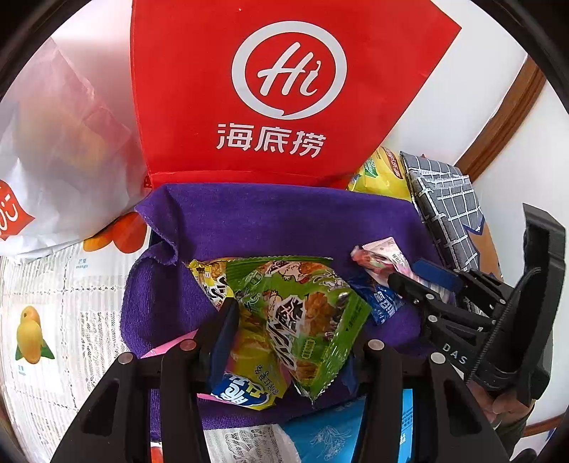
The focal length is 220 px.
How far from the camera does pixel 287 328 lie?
9.0 cm

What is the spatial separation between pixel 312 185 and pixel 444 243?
20.8 centimetres

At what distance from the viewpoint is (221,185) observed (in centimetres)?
19.9

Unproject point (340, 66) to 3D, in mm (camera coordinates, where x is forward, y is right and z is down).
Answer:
(113, 44, -130)

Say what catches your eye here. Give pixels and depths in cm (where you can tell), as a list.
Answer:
- green snack packet (306, 313): 8.7 cm
- yellow packet (249, 360): 10.5 cm
- fruit-print table cover (46, 310)
- purple cloth (249, 221): 22.3 cm

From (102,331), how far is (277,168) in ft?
0.74

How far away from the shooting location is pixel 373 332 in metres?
0.20

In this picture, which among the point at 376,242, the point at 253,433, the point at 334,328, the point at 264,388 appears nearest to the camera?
the point at 334,328

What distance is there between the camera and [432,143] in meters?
0.36

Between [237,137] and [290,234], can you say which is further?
[290,234]

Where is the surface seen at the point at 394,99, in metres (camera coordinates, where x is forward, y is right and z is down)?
(0.137, 0.098, -0.127)

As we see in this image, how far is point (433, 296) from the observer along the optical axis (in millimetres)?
135

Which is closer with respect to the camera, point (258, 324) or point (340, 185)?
point (258, 324)

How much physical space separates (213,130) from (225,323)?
0.14 metres

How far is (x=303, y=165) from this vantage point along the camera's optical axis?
0.664ft

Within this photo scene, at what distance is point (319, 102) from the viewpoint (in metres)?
0.14

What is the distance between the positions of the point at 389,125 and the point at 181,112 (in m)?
0.18

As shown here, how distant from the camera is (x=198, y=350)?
7.3 centimetres
